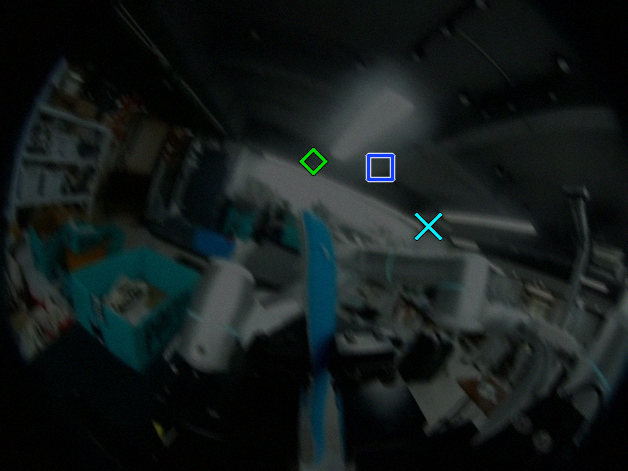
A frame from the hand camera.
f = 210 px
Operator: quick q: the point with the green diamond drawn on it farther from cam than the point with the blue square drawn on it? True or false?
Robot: True
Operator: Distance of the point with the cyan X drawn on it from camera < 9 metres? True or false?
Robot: True
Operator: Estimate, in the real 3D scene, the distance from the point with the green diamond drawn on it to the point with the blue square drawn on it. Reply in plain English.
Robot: Taking depth into account, the point with the green diamond drawn on it and the point with the blue square drawn on it are 1.55 metres apart.
